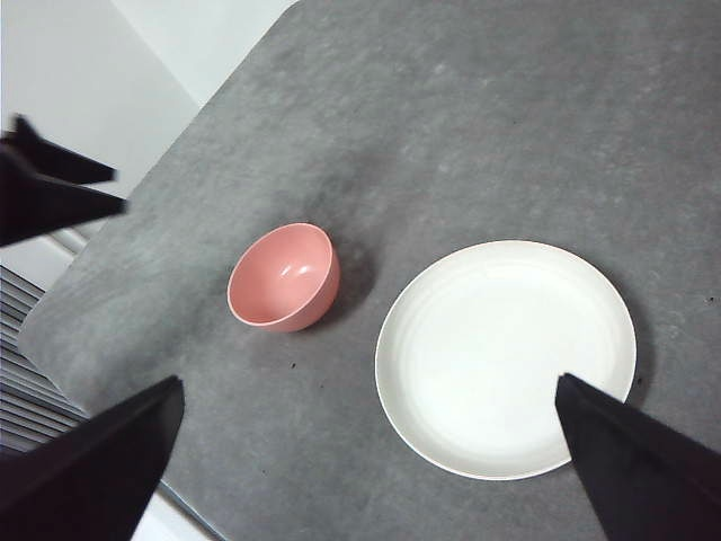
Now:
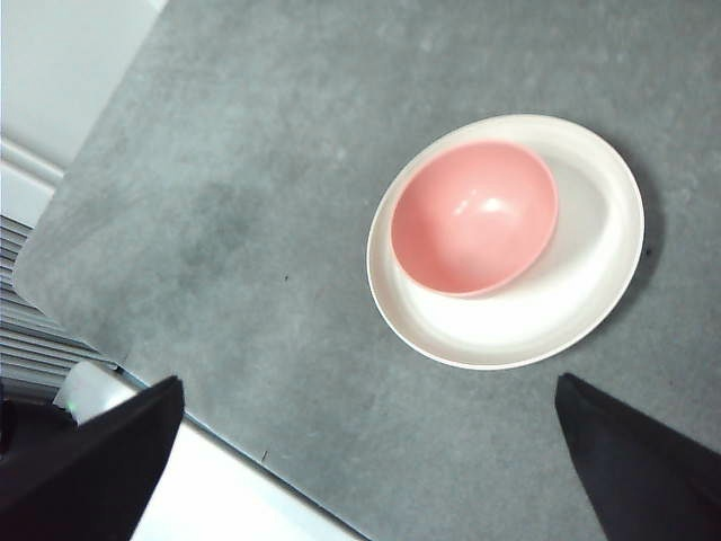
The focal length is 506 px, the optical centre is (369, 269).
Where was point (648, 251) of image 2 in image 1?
[639, 379]
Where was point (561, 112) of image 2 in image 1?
[563, 241]
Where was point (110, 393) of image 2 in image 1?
hidden
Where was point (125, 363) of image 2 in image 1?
hidden
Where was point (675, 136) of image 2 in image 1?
[665, 276]
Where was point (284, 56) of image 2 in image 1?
[313, 161]
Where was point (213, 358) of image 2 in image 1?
[210, 440]
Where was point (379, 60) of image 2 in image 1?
[400, 175]
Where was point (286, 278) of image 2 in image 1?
[294, 366]
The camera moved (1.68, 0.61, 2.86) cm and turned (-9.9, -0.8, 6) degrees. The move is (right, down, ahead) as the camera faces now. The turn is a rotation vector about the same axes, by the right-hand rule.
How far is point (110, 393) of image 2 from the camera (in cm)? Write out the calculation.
In image 1: hidden, so can't triangulate
Depth ≈ 52.7 cm
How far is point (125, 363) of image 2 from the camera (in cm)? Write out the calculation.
In image 1: hidden, so can't triangulate
Depth ≈ 53.5 cm
